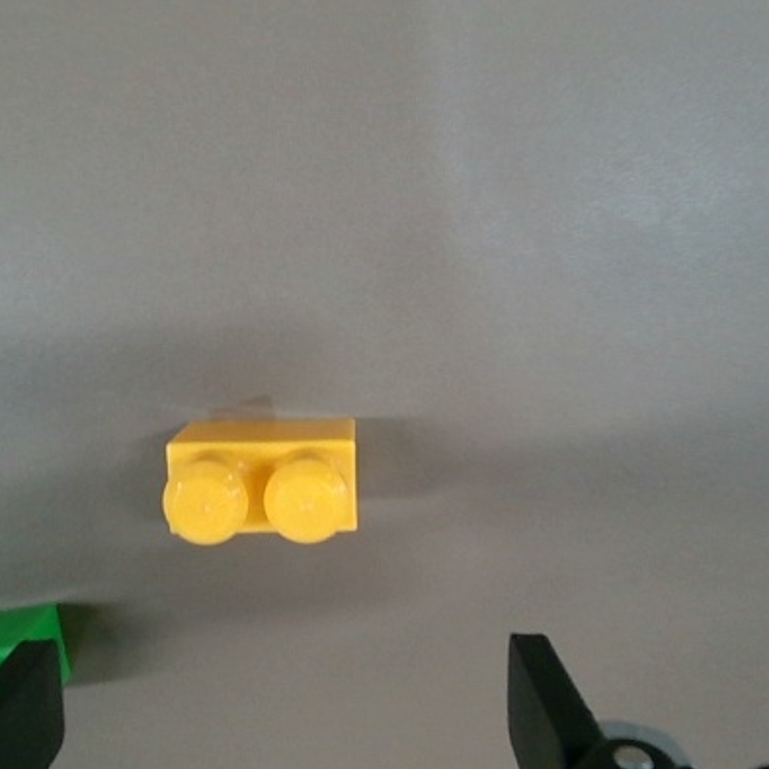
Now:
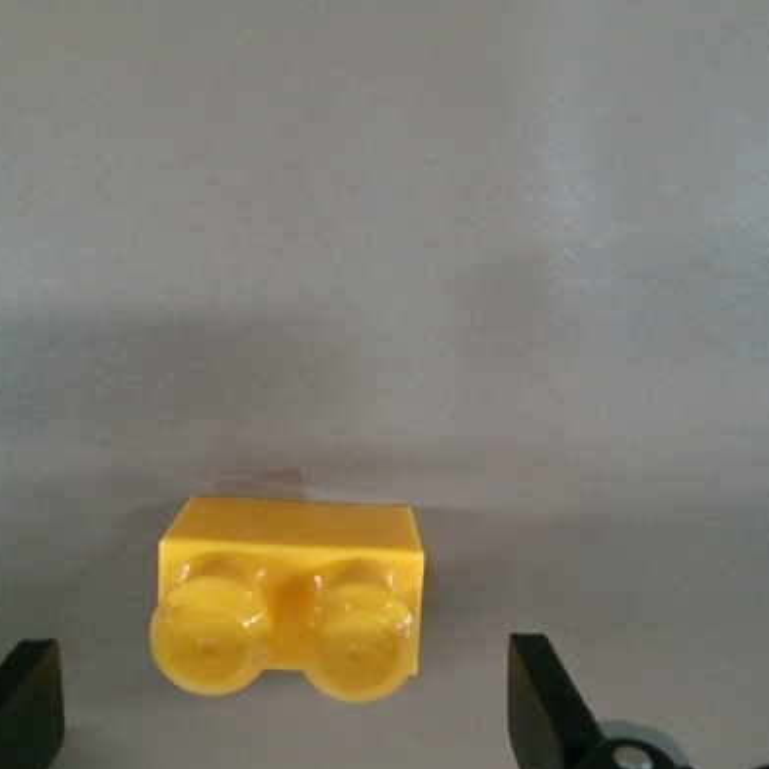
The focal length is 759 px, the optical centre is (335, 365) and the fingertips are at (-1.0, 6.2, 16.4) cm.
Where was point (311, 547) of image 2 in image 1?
[273, 442]
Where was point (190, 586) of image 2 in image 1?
[188, 470]
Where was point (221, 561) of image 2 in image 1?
[210, 455]
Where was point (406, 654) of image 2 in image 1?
[344, 511]
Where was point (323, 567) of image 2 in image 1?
[282, 455]
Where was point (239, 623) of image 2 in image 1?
[224, 495]
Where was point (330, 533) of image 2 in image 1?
[290, 434]
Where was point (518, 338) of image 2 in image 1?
[424, 286]
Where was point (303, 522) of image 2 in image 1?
[271, 429]
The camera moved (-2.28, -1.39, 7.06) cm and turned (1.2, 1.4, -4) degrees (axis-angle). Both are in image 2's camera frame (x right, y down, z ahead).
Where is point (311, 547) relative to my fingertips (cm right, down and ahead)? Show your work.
Same point in image 1: (273, 442)
Lens distortion: small
Corrected for the turn = (273, 442) rotated by (-1.2, -1.4, 4) degrees = (248, 453)
Parallax in y = 453 - 547 = -94 px
Pixels from centre = 453 - 365 = 88 px
Depth = (focal length * move down - pixels from centre * move ahead) / parallax = (759 * (-1.39) - 88 * 7.06) / (-94) = (-1055.01 - 621.28) / (-94) = -1676.29 / (-94) = 17.8 cm
Right of the camera = (x - centre x) * depth / focal length = (311 - 335) * 17.8 / 759 = -0.6 cm
Down from the camera = (y - centre y) * depth / focal length = (547 - 365) * 17.8 / 759 = 4.3 cm
Offset = (right, down, depth) - fingertips = (-0.6, 4.3, 17.8) - (-1.0, 6.2, 16.4) = (0.4, -1.9, 1.4) cm
Between the fingers? no
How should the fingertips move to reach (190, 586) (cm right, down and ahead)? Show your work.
Same point in image 1: (188, 470)
Lens distortion: small
Corrected for the turn = (188, 470) rotated by (-1.2, -1.4, 4) degrees = (161, 476)
Parallax in y = 476 - 586 = -110 px
Pixels from centre = 476 - 365 = 111 px
Depth = (focal length * move down - pixels from centre * move ahead) / parallax = (759 * (-1.39) - 111 * 7.06) / (-110) = (-1055.01 - 783.66) / (-110) = -1838.67 / (-110) = 16.7 cm
Right of the camera = (x - centre x) * depth / focal length = (190 - 335) * 16.7 / 759 = -3.2 cm
Down from the camera = (y - centre y) * depth / focal length = (586 - 365) * 16.7 / 759 = 4.9 cm
Offset = (right, down, depth) - fingertips = (-3.2, 4.9, 16.7) - (-1.0, 6.2, 16.4) = (-2.2, -1.3, 0.3) cm
Between the fingers? maybe
